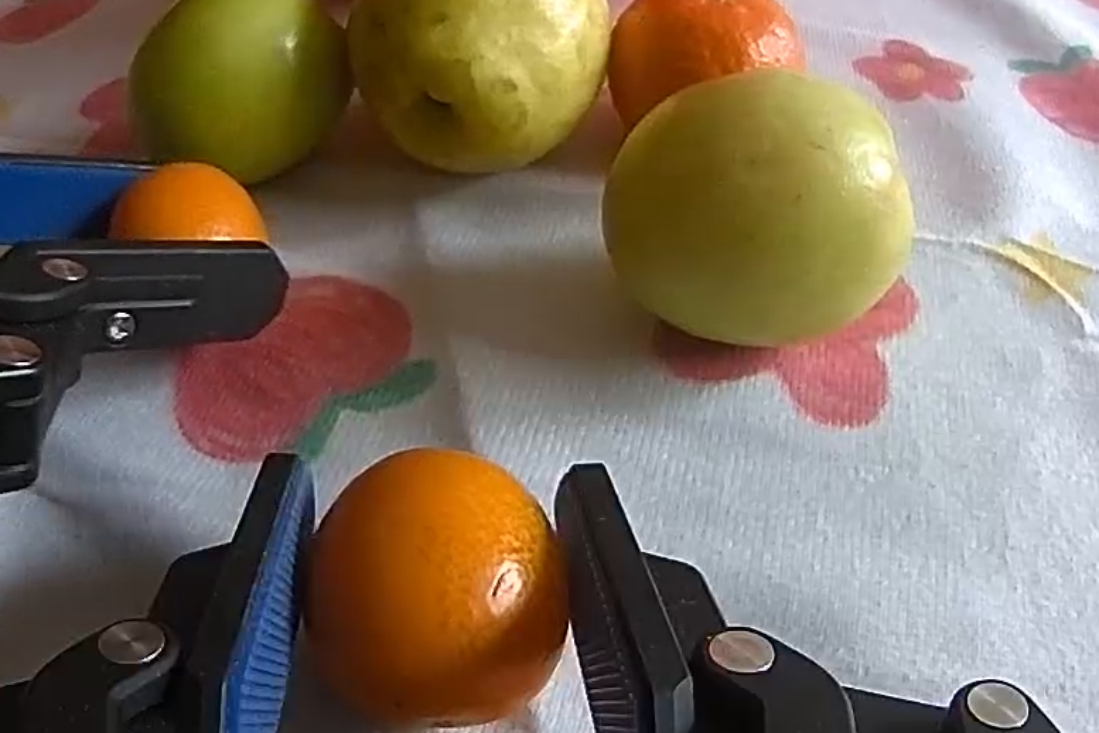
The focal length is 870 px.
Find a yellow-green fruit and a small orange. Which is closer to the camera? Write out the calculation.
Yellow-green fruit: pixel (757, 203), depth ≈ 13.0 cm
Small orange: pixel (436, 572), depth ≈ 9.7 cm
Comparison: 9.7 < 13.0
Answer: small orange
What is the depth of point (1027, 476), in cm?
12.3
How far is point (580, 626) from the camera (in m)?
0.097
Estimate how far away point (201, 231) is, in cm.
16.1
